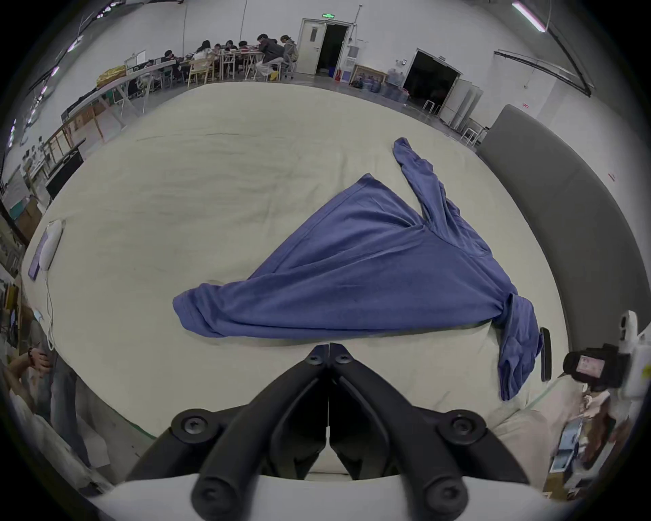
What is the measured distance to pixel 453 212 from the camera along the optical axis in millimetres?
362

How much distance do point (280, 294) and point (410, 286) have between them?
16.9cm

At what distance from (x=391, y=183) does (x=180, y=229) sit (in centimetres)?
40.2

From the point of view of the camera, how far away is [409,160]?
1.453ft

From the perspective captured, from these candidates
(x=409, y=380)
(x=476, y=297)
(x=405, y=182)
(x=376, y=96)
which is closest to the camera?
(x=409, y=380)

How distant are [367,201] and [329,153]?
174mm

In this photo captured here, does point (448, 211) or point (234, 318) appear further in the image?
point (448, 211)

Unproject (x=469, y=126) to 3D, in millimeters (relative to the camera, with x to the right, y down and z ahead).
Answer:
(4503, -4224, 3951)

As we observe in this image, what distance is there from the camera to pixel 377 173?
1.279ft

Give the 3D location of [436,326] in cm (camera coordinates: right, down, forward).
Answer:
(14.6, 8.7, 21.8)

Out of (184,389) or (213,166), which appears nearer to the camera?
(184,389)

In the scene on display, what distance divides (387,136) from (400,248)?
1.630 ft

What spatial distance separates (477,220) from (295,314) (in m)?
0.52

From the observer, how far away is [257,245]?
0.774ft

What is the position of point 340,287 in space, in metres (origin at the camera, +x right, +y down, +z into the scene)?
(0.017, 0.030, 0.223)

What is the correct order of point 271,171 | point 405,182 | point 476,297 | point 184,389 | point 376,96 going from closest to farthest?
point 184,389, point 476,297, point 271,171, point 405,182, point 376,96

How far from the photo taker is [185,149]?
321 mm

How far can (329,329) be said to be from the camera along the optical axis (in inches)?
7.69

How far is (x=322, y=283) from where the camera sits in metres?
0.22

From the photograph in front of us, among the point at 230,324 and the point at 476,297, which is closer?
the point at 230,324

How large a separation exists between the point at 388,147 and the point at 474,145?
20.797ft

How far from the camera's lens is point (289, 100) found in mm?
596

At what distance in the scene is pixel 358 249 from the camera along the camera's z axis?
25.6 cm
